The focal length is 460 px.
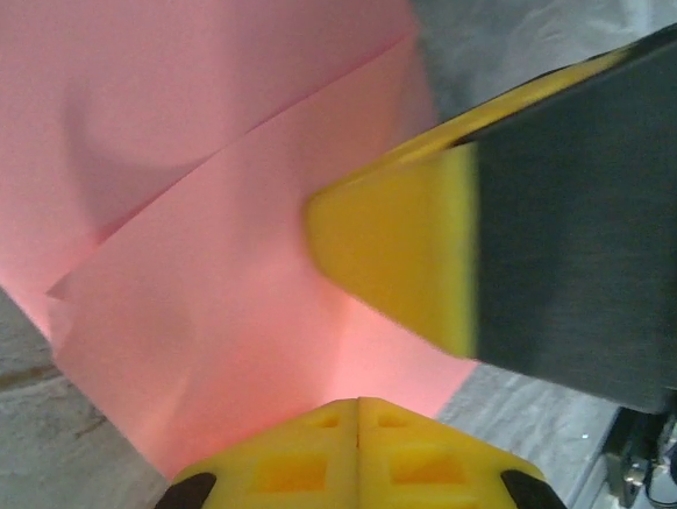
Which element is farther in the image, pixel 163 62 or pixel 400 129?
pixel 400 129

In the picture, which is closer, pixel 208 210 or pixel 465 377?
pixel 208 210

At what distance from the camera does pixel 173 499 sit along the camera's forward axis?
0.059 m

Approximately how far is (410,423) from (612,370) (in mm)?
34

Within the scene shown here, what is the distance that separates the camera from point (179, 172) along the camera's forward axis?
0.080m

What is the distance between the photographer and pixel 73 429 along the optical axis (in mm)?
76

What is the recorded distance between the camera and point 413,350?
0.130 m

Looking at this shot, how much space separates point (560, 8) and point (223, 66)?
128 millimetres

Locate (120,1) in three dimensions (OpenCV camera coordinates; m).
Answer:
(-0.033, -0.039, 0.069)

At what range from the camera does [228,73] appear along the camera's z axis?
0.082m

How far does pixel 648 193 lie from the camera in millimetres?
63

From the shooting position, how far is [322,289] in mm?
105

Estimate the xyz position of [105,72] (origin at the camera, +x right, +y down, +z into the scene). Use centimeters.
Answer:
(-3.6, -2.8, 7.0)

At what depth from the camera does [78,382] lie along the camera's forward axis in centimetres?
7.5

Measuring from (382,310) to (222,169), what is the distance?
0.039 m

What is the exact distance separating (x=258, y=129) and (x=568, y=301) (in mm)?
62

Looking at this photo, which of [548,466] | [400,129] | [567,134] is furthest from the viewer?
[548,466]

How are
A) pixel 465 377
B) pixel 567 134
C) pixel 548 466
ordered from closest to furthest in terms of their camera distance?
pixel 567 134, pixel 465 377, pixel 548 466

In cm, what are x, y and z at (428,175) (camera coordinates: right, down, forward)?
(1.4, -1.2, 6.9)

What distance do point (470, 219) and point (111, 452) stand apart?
7.3cm

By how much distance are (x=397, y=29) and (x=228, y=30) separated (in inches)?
1.72

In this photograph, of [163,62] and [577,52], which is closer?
[163,62]

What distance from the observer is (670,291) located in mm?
66
